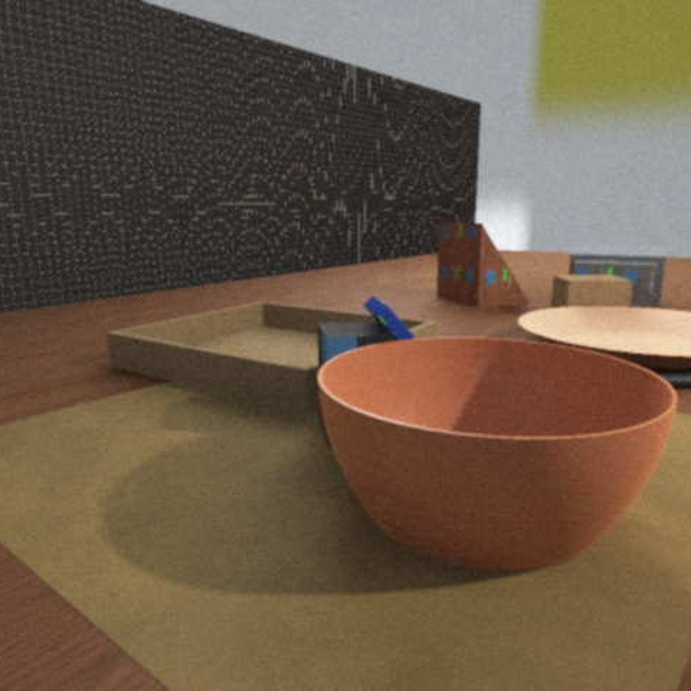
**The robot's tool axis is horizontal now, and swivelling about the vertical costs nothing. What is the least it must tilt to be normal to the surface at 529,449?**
3 deg

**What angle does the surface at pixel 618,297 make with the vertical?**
0 deg

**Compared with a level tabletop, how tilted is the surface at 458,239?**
90 deg

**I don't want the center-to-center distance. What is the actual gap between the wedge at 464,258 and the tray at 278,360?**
11 inches

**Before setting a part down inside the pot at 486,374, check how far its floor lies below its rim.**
3 inches

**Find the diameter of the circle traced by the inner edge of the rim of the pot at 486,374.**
6 inches

